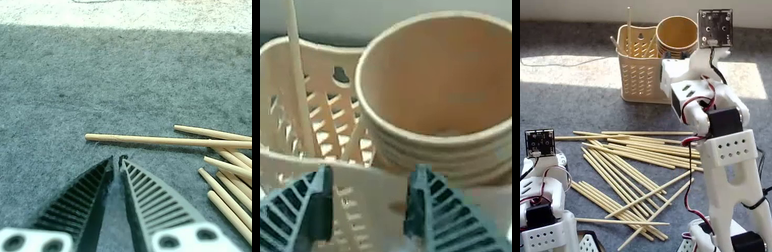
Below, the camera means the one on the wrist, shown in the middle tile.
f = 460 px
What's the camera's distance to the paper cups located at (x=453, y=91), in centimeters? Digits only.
23.9
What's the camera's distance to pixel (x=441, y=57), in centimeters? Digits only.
22.4
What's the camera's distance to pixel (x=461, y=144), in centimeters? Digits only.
17.0
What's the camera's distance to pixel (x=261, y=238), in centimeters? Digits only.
9.9
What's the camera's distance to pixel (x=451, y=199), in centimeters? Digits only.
11.3
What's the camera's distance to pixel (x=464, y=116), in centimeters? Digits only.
24.7
